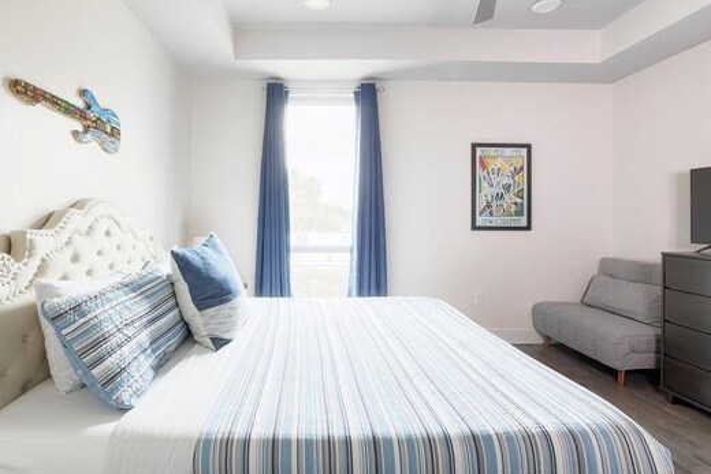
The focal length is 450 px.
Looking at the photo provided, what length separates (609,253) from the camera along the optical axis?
441 cm

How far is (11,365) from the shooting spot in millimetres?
1354

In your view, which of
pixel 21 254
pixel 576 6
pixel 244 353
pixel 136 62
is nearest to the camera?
pixel 21 254

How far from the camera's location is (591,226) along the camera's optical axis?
14.4 ft

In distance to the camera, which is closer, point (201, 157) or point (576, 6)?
point (576, 6)

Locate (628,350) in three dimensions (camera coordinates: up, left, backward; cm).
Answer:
(-78, -186, -315)

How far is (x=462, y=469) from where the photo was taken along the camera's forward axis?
111cm

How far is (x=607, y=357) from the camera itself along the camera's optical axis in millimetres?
3252

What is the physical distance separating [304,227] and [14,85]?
271 centimetres

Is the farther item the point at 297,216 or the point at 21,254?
the point at 297,216

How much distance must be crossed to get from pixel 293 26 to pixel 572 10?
207 cm

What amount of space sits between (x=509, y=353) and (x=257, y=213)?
108 inches

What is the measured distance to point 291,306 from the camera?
9.00ft

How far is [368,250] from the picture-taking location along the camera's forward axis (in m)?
4.03

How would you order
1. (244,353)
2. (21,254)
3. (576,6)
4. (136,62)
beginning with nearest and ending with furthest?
(21,254)
(244,353)
(136,62)
(576,6)

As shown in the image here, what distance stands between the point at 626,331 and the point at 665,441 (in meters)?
0.92

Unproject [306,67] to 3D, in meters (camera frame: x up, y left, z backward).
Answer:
(1.40, 0.41, -3.76)

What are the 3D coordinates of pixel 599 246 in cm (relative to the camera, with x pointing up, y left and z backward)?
(-10, -231, -441)

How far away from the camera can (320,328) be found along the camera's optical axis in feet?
7.30

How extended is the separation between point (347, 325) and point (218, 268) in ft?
2.37

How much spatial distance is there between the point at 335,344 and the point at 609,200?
358 centimetres

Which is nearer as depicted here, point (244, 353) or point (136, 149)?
point (244, 353)

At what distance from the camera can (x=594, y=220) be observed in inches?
173
